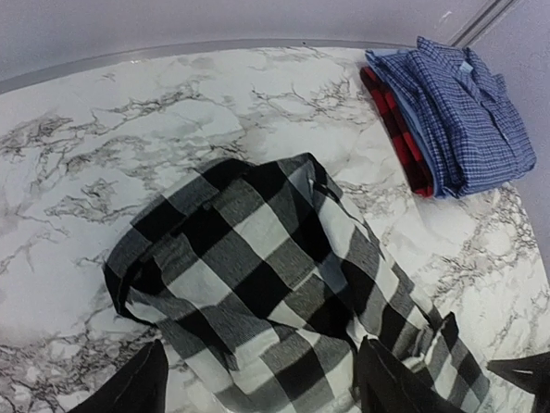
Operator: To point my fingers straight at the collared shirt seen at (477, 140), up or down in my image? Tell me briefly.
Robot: Up, in its own frame.
